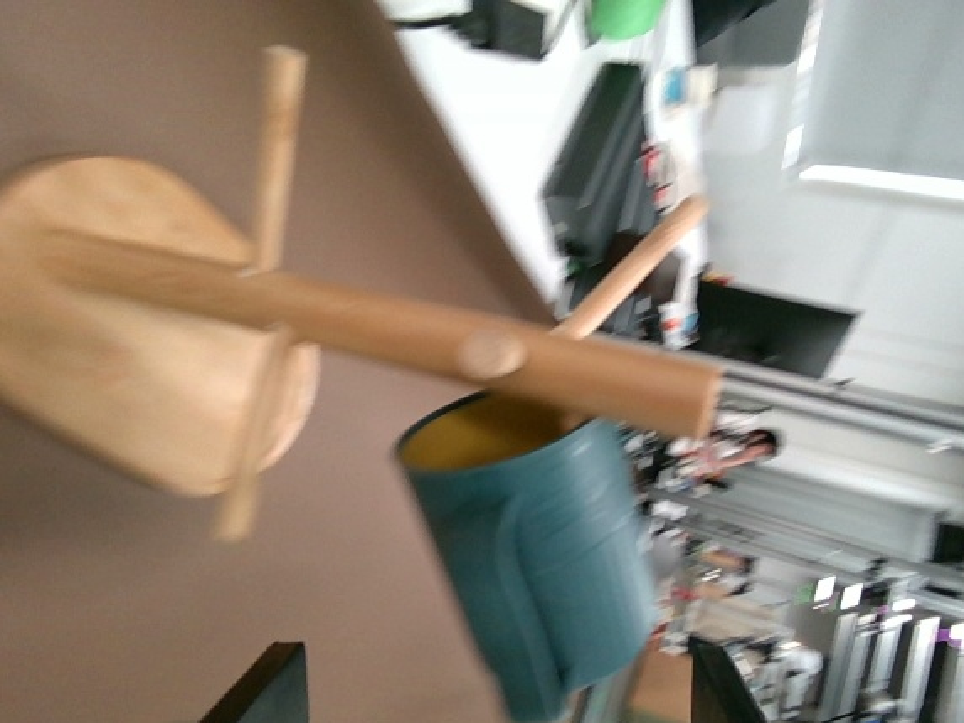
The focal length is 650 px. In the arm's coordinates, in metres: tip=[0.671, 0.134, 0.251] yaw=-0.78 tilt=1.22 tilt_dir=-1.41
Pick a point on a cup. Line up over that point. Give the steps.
Cup: at (539, 564)
Spot straight below the gripper: left of the picture
Gap right in the picture ≈ 0.042 m
Gap up in the picture ≈ -0.017 m
Picture right, in the arm's axes = (cos(yaw), sin(yaw)) = (cos(-0.78), sin(-0.78)) = (0.711, -0.703)
Picture up, in the arm's axes = (-sin(yaw), cos(yaw)) = (0.703, 0.711)
Move = gap right × picture right + gap up × picture up = 0.042 × (0.711, -0.703) + (-0.017) × (0.703, 0.711) = (0.018, -0.042) m
Target = tip + move = (0.671, 0.134) + (0.018, -0.042) = (0.689, 0.092) m
Distance to move = √(0.018² + (-0.042)²) = 0.046 m
Lined up to begin with (within 0.02 m)? 0.046 ≥ 0.02, so no
